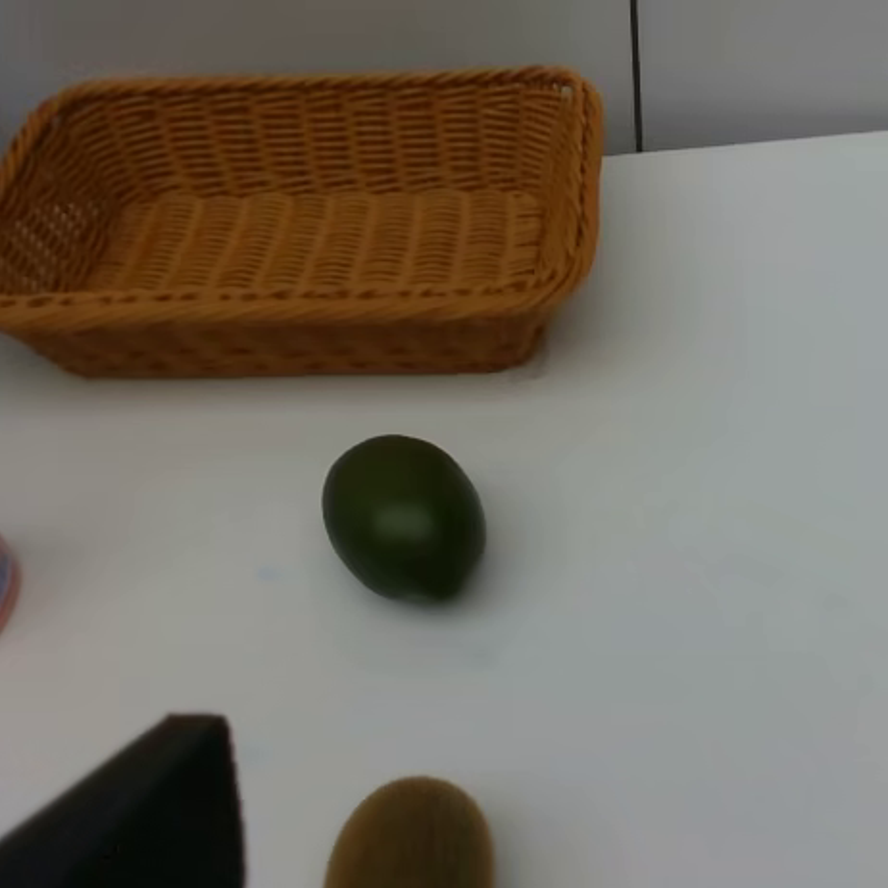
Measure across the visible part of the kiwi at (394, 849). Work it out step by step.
Physical size ≈ 4.9 cm
Edges: (333, 849), (493, 849)
Apparent size = 493 - 333 = 160 px
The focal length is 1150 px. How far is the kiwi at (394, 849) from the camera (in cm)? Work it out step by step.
Depth = focal length * physical size / apparent size = 1150 * 4.9 / 160 = 35.2 cm
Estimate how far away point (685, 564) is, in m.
0.473
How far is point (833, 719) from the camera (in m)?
0.421
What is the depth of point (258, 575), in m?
0.481
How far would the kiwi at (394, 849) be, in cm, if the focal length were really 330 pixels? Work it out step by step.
Depth = focal length * physical size / apparent size = 330 * 4.9 / 160 = 10.1 cm
